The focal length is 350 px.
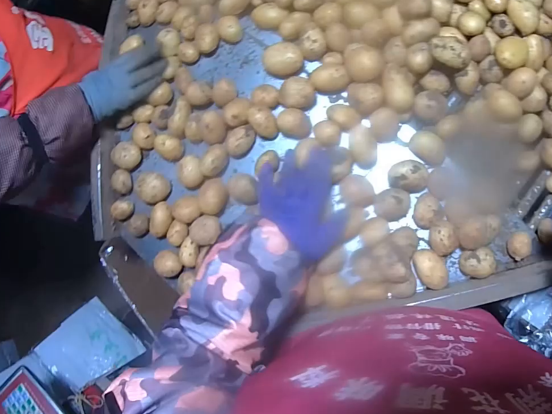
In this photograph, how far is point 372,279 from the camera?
460mm

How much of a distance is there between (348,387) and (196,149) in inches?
18.26

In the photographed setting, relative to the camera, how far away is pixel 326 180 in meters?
0.454

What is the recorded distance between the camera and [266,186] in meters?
0.475

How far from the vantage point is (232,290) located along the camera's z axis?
1.142ft

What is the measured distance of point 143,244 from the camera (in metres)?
0.596

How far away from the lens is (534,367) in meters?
0.178

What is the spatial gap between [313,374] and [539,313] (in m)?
0.418

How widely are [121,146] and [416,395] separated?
0.575 m

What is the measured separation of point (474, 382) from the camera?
0.160 meters

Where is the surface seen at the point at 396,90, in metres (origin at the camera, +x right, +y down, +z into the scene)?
(0.149, -0.155, 0.418)

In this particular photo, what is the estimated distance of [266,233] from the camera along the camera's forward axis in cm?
37.5

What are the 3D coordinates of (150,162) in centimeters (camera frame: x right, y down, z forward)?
(-22.7, -8.0, 59.3)

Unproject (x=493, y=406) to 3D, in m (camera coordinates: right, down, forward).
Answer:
(0.107, 0.105, 0.133)

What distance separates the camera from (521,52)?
1.163 feet
